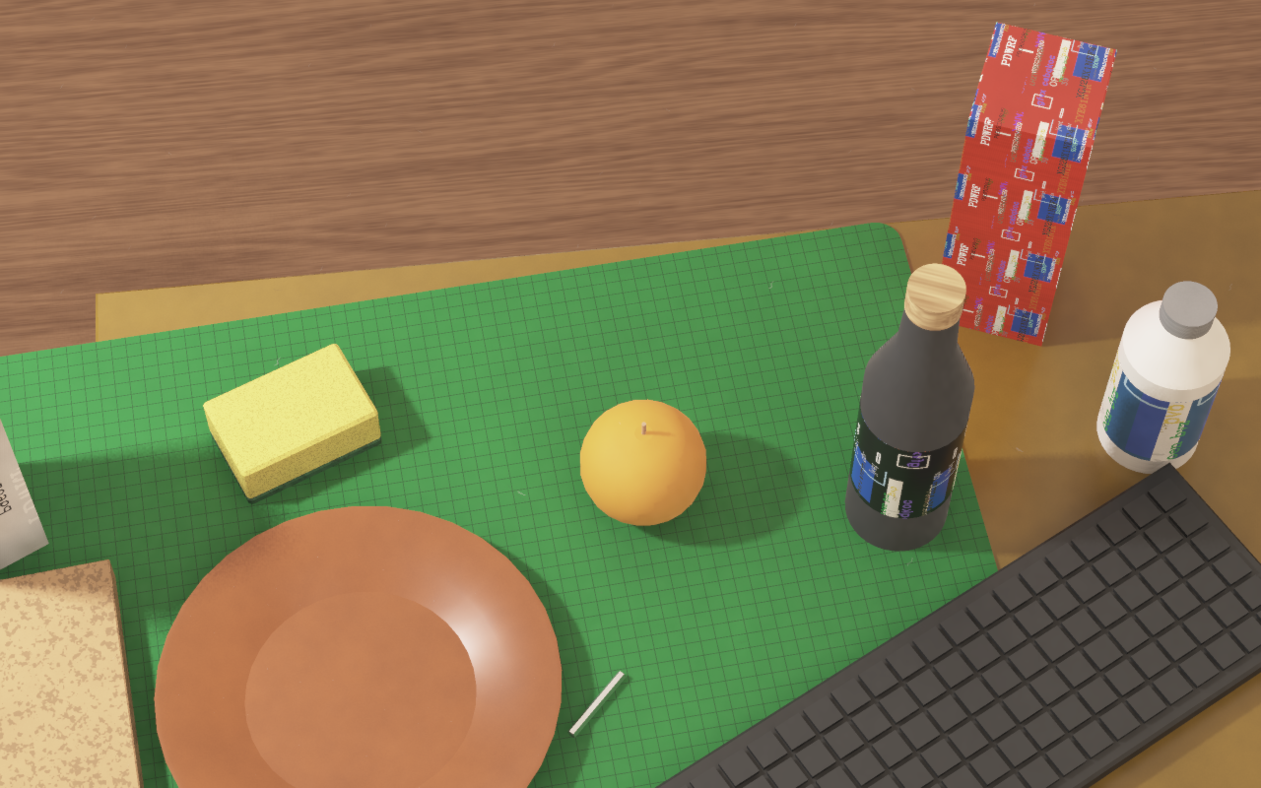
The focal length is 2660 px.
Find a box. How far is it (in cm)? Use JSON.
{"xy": [1024, 176], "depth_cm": 147.9}
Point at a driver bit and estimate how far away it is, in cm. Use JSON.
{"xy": [596, 704], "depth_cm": 148.3}
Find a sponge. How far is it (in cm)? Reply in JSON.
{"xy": [293, 423], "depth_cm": 154.0}
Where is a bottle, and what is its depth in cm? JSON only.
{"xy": [1163, 380], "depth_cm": 148.6}
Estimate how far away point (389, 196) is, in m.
2.626
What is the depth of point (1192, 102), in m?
2.690
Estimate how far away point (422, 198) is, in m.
2.625
